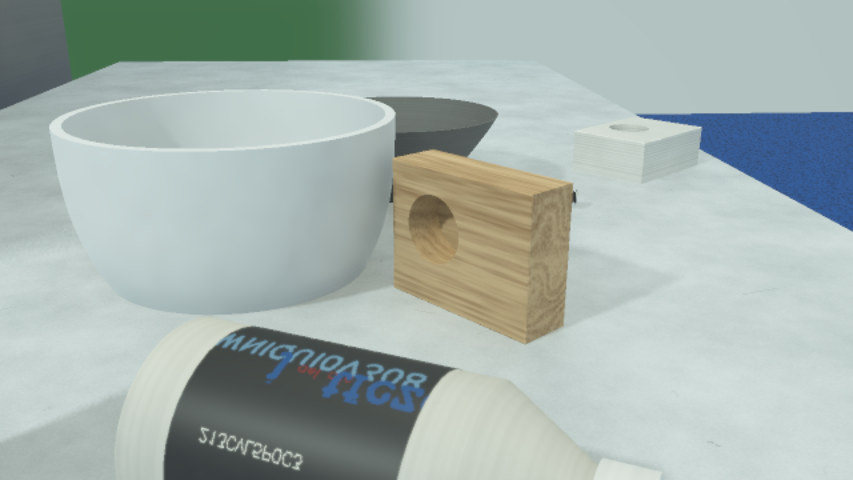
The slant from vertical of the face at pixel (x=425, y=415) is 68°.
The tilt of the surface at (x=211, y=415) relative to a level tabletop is 49°.
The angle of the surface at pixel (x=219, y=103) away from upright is 0°.
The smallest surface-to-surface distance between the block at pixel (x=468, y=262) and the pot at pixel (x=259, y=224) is 0.7 centimetres.
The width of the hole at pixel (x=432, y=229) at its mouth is 3.2 centimetres.
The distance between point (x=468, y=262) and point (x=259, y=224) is 8.9 centimetres.
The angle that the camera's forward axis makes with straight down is 71°.
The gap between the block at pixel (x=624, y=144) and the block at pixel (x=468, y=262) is 22.8 centimetres.
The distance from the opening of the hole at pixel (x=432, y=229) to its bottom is 1.9 centimetres.
